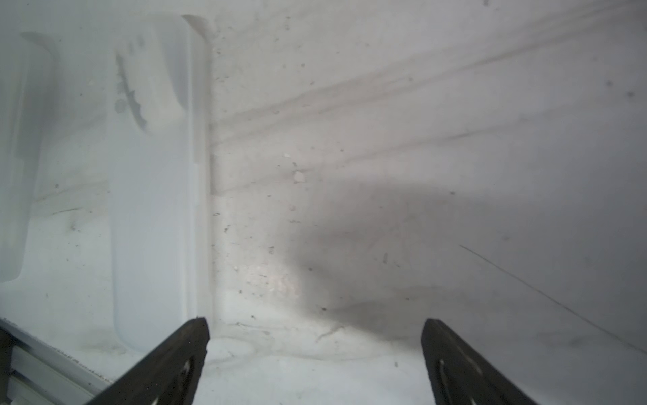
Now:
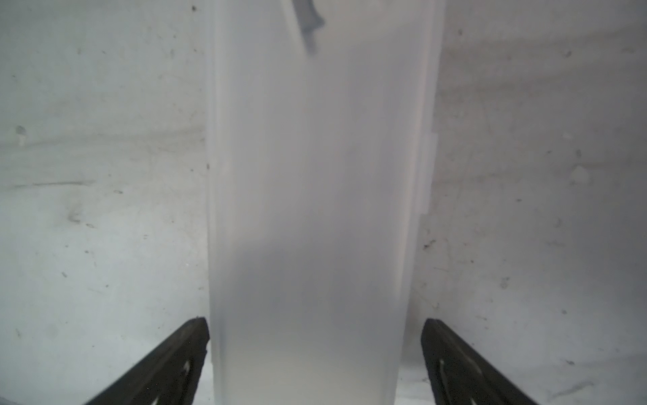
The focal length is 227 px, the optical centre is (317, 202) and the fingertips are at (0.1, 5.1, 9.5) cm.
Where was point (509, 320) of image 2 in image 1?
[279, 277]
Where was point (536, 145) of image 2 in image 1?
[271, 162]
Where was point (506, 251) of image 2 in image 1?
[268, 229]
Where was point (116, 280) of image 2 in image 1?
[87, 261]
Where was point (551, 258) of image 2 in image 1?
[294, 231]
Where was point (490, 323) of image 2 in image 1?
[269, 279]
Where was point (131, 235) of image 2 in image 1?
[95, 234]
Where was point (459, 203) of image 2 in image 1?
[238, 201]
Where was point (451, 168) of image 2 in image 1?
[231, 181]
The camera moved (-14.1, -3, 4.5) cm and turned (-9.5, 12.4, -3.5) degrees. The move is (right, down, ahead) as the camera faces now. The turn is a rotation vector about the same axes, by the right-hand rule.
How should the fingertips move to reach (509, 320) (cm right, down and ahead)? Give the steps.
Same point in image 1: (279, 277)
Lens distortion: small
With the camera's turn undone = (279, 277) rotated by (9.5, -12.4, 3.5) degrees = (225, 236)
Disparity in x = 225 - 509 = -284 px
Pixels from centre = 225 - 317 = -92 px
Depth = (focal length · move right - pixels from centre · move ahead) / disparity = (227 · (-14.1) - (-92) · 4.5) / (-284) = (-3200.7 - (-414)) / (-284) = -2786.7 / (-284) = 9.8 cm
Right of the camera ≈ 8.4 cm
Down from the camera ≈ 4.8 cm
Offset = (right, down, depth) - fingertips = (8.4, 4.8, 9.8) - (0.1, 5.1, 9.5) = (8.3, -0.3, 0.3) cm
Between the fingers? no
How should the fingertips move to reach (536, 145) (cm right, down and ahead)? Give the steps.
Same point in image 1: (271, 162)
Lens distortion: small
With the camera's turn undone = (271, 162) rotated by (9.5, -12.4, 3.5) degrees = (217, 112)
Disparity in x = 217 - 536 = -319 px
Pixels from centre = 217 - 317 = -100 px
Depth = (focal length · move right - pixels from centre · move ahead) / disparity = (227 · (-14.1) - (-100) · 4.5) / (-319) = (-3200.7 - (-450)) / (-319) = -2750.7 / (-319) = 8.6 cm
Right of the camera ≈ 8.4 cm
Down from the camera ≈ -2.0 cm
Offset = (right, down, depth) - fingertips = (8.4, -2.0, 8.6) - (0.1, 5.1, 9.5) = (8.3, -7.1, -0.9) cm
Between the fingers? no
